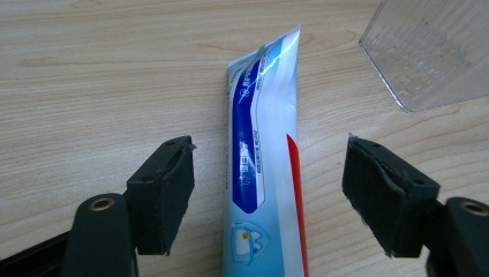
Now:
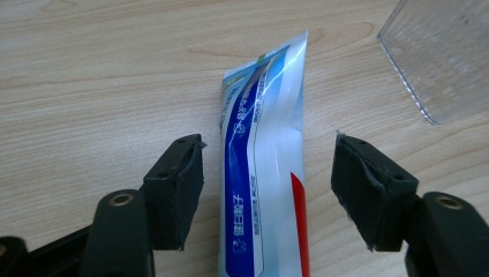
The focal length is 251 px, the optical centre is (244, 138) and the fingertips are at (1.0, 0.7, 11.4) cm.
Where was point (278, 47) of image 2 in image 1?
[275, 39]
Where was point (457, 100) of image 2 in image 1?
[427, 94]
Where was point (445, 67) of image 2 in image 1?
[416, 68]
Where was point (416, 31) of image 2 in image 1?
[390, 36]
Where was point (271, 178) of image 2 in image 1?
[270, 135]
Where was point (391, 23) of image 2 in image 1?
[369, 30]
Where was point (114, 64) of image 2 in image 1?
[133, 51]
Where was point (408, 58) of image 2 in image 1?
[385, 60]
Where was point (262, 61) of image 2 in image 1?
[262, 50]
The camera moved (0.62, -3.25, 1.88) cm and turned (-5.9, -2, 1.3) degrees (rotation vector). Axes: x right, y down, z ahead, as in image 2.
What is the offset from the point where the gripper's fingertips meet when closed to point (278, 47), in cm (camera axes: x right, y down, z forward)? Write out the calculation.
In image 1: (275, 39)
Lens distortion: small
Without the rotation = (275, 39) rotated by (5.9, 2, -1.3) degrees = (283, 6)
Shift in y = 6 - 47 = -41 px
Pixels from centre = 6 - 138 = -132 px
Depth = (focal length * move down - pixels from centre * move ahead) / shift = (251 * (-3.25) - (-132) * 1.88) / (-41) = (-815.75 - (-248.16)) / (-41) = -567.59 / (-41) = 13.8 cm
Right of the camera = (x - centre x) * depth / focal length = (278 - 244) * 13.8 / 251 = 1.9 cm
Down from the camera = (y - centre y) * depth / focal length = (47 - 138) * 13.8 / 251 = -5.0 cm
From the fingertips = (right, down, depth) - fingertips = (1.9, -5.0, 13.8) - (1.0, 0.7, 11.4) = (0.9, -5.7, 2.4) cm
Between the fingers? no
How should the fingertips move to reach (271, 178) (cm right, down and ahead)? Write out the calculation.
In image 1: (270, 135)
Lens distortion: small
Without the rotation = (270, 135) rotated by (5.9, 2, -1.3) degrees = (279, 108)
Shift in y = 108 - 178 = -70 px
Pixels from centre = 108 - 138 = -30 px
Depth = (focal length * move down - pixels from centre * move ahead) / shift = (251 * (-3.25) - (-30) * 1.88) / (-70) = (-815.75 - (-56.4)) / (-70) = -759.35 / (-70) = 10.8 cm
Right of the camera = (x - centre x) * depth / focal length = (271 - 244) * 10.8 / 251 = 1.2 cm
Down from the camera = (y - centre y) * depth / focal length = (178 - 138) * 10.8 / 251 = 1.7 cm
From the fingertips = (right, down, depth) - fingertips = (1.2, 1.7, 10.8) - (1.0, 0.7, 11.4) = (0.2, 1.0, -0.6) cm
Between the fingers? yes
